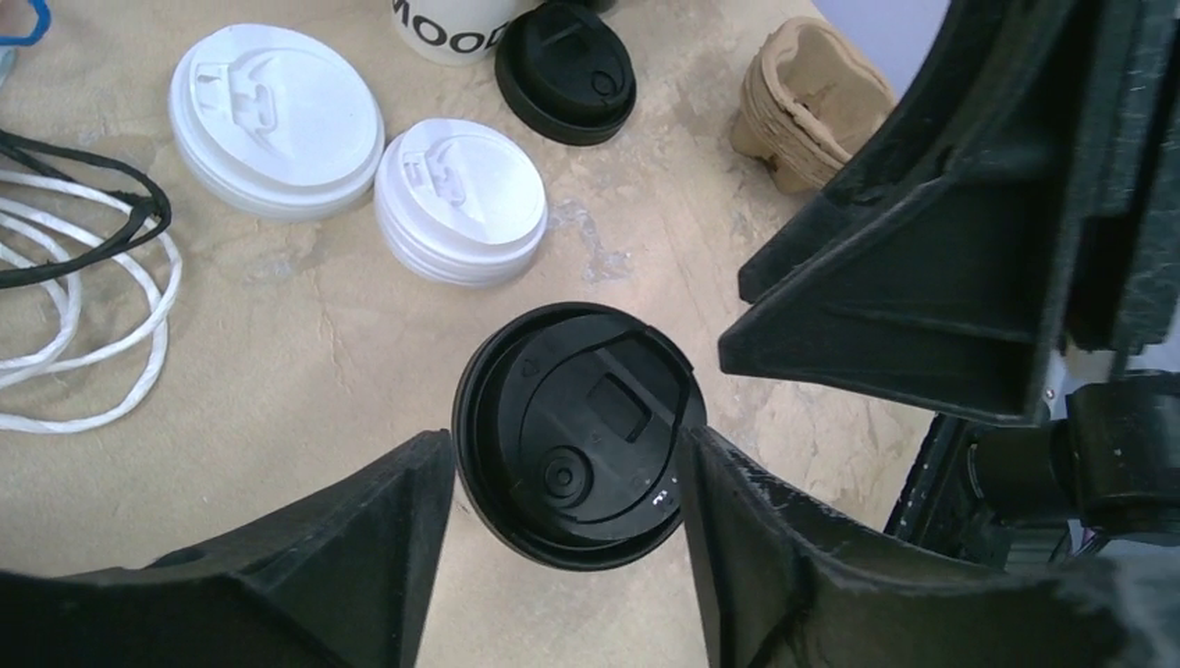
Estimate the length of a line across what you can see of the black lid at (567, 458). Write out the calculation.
Real span: about 8.1 cm
Edges: (542, 562), (605, 308)
Span in pixels = sqrt((605 - 542)^2 + (562 - 308)^2) = 262 px
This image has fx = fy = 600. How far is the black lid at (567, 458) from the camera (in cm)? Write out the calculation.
Distance = focal length * real span / span in pixels = 600 * 8.1 / 262 = 18.5 cm
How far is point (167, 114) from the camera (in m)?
0.275
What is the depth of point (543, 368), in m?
0.184
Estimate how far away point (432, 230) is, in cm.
28.4
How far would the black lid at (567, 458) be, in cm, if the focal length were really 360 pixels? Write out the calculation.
Distance = focal length * real span / span in pixels = 360 * 8.1 / 262 = 11.1 cm
